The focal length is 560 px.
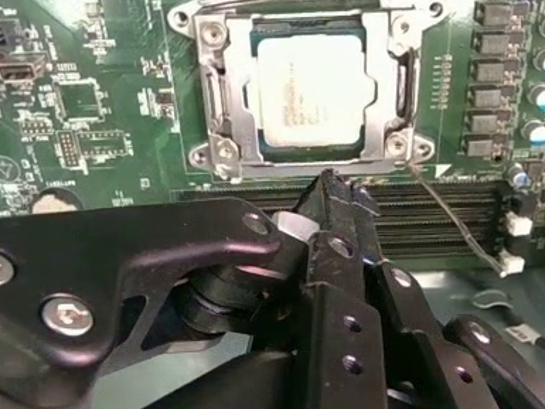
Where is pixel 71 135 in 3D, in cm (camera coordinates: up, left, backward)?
(2.8, 8.3, -23.8)

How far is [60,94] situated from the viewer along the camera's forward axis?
0.752 feet

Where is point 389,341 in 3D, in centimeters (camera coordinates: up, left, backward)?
(-2.6, -2.2, -10.3)

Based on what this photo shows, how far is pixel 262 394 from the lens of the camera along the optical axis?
0.077m

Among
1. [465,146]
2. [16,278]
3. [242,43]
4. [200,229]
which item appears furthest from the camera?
[465,146]

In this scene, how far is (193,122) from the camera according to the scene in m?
0.233

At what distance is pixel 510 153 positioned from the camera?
0.234 m

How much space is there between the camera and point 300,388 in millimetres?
75

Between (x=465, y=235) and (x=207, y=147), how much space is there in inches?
4.75

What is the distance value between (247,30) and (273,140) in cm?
4.3

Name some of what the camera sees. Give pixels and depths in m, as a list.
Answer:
- cpu cover [225, 101]: 0.221 m
- thin grey rod [455, 217]: 0.247 m

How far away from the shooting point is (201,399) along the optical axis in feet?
0.237

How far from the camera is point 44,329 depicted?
0.066 metres

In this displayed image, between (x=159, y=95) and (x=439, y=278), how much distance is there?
15.1 cm

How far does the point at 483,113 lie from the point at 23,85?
182 mm

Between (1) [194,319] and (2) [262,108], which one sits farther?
(2) [262,108]

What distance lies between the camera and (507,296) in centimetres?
24.7
